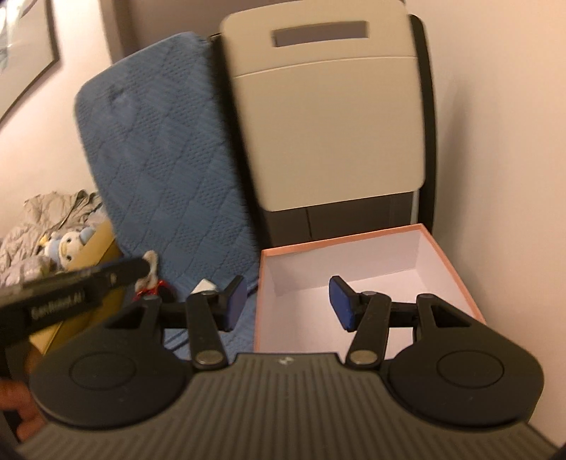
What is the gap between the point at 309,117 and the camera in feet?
1.264

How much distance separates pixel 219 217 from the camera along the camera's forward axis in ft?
1.645

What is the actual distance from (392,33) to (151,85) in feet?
1.417

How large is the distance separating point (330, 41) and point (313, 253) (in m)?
0.373

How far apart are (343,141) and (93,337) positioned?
0.413 m

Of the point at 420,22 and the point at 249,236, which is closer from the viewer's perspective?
the point at 420,22

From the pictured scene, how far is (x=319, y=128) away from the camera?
394 millimetres

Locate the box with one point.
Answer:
(456, 272)

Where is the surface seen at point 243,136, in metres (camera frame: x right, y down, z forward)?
(-0.070, -0.134, 0.400)

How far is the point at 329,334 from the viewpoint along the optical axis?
0.426 metres

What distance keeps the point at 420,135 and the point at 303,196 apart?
237mm

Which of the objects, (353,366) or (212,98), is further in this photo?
(212,98)

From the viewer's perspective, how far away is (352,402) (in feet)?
0.135

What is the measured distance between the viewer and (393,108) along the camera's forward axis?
373 mm

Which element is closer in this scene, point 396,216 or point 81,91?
point 81,91

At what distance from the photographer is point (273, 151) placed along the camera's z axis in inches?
16.25

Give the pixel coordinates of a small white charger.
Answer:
[205, 285]

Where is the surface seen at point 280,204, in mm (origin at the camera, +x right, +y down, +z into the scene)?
(-11, -26, 457)

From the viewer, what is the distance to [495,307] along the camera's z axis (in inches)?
15.48
